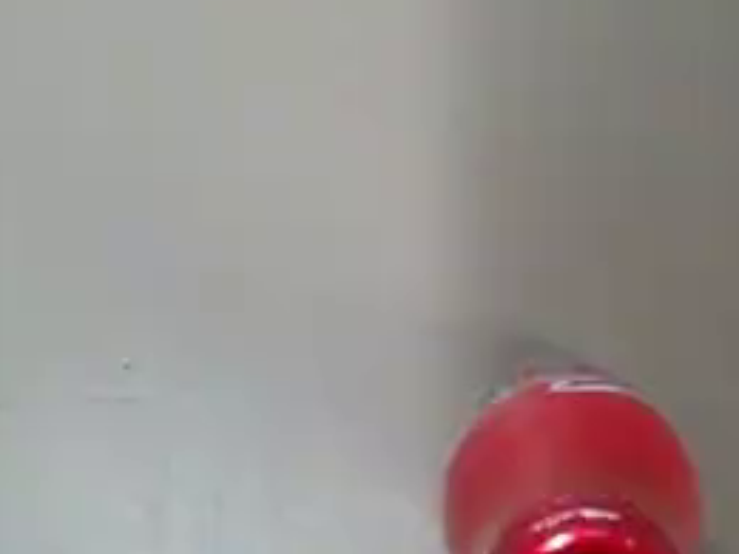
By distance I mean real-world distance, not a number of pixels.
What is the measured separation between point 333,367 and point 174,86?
0.09 metres

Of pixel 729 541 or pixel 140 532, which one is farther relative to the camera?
pixel 140 532

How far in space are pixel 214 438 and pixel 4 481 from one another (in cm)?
6.4

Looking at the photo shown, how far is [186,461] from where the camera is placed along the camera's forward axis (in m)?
0.34

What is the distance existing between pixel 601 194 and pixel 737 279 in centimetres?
4.7

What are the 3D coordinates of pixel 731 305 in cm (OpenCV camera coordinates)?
(10.5, 0.8, 31.1)

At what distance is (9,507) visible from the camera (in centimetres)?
34.3

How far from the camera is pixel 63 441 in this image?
34.1cm

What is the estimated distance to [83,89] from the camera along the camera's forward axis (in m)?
0.34

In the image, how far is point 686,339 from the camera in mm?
312

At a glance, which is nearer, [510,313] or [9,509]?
[510,313]

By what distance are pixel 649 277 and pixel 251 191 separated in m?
0.12

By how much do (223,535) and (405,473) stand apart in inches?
2.25

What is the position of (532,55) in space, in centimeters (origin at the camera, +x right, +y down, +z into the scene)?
(4.7, -6.4, 32.1)

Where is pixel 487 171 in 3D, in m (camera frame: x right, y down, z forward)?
(0.035, -0.030, 0.323)

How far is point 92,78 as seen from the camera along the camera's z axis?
341 mm

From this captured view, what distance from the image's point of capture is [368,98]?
329 mm

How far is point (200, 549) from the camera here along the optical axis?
0.33 m

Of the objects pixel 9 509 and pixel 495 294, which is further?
pixel 9 509

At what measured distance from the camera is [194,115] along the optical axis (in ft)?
1.10

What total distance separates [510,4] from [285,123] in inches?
2.88
